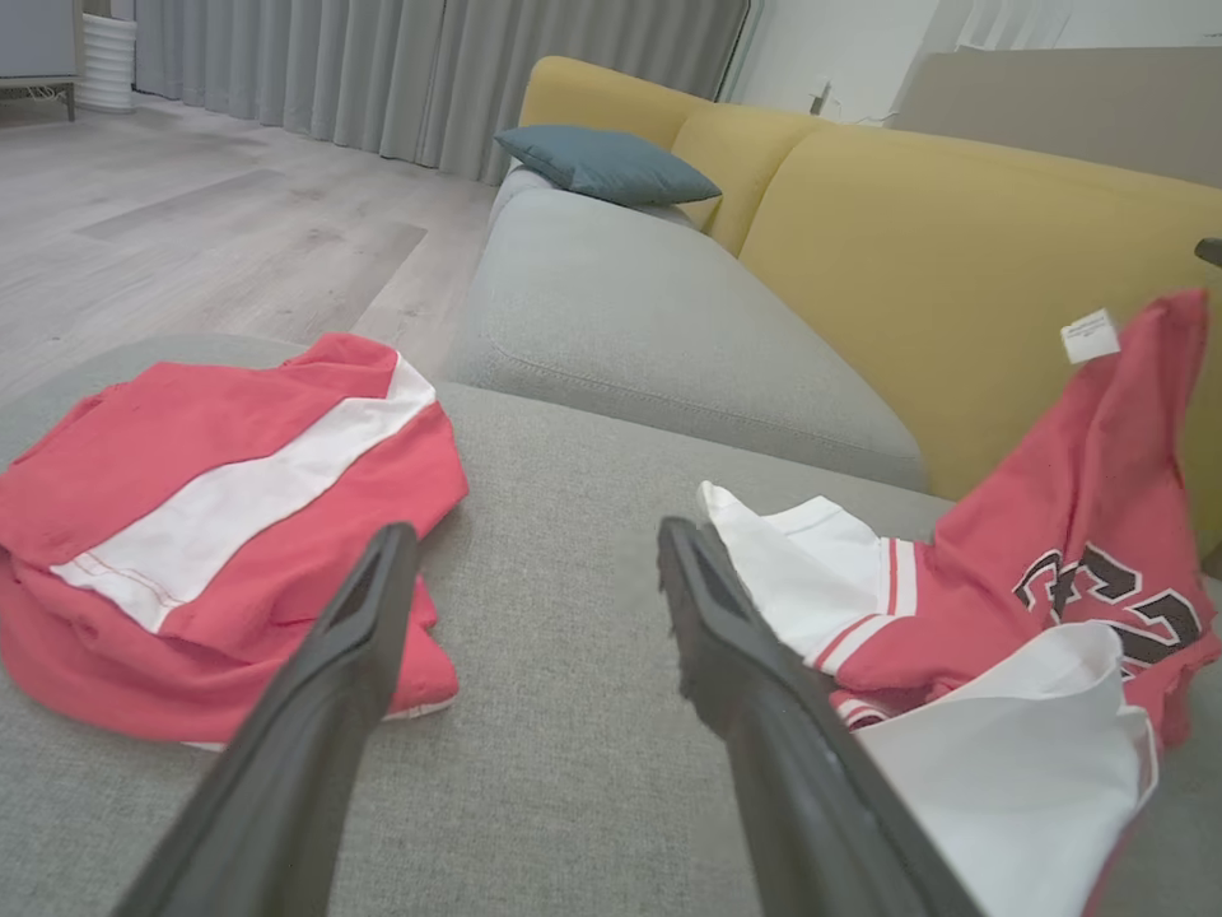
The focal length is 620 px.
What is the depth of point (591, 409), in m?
0.64
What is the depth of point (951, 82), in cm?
139.0
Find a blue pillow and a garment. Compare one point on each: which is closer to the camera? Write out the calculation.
Blue pillow: pixel (603, 163), depth ≈ 156.5 cm
Garment: pixel (173, 526), depth ≈ 22.9 cm
Depths: 22.9 < 156.5
Answer: garment
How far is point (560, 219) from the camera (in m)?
1.14
